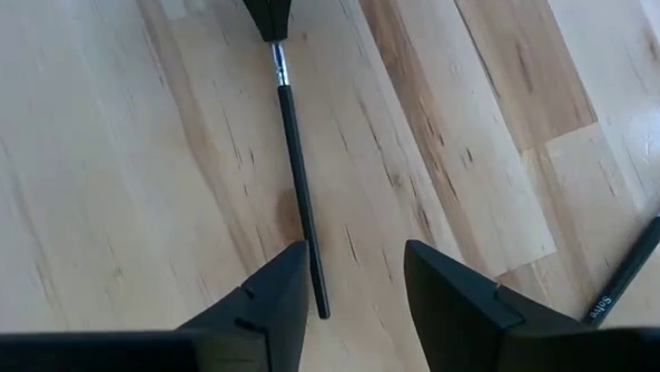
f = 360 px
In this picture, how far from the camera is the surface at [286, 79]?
6.5in.

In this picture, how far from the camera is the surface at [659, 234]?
6.5in.

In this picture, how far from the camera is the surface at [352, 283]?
6.4in.

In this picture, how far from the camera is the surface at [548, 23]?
6.9in.

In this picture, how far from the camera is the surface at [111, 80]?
6.5in.

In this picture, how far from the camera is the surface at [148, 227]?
6.3in.

